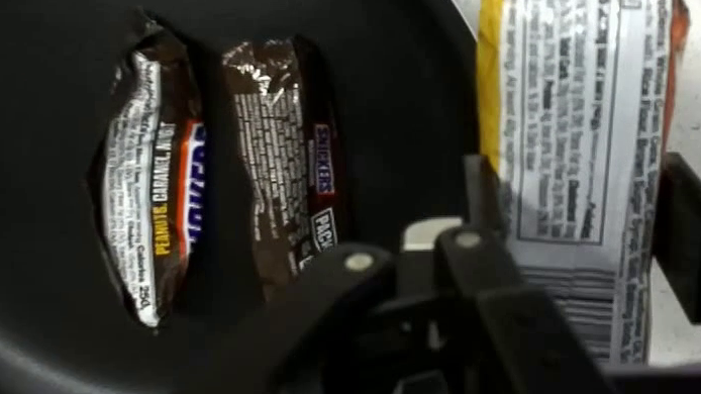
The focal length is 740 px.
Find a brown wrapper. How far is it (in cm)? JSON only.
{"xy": [276, 74], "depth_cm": 26.7}
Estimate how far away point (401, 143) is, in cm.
30.1
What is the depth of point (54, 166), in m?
0.30
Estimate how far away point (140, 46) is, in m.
0.26
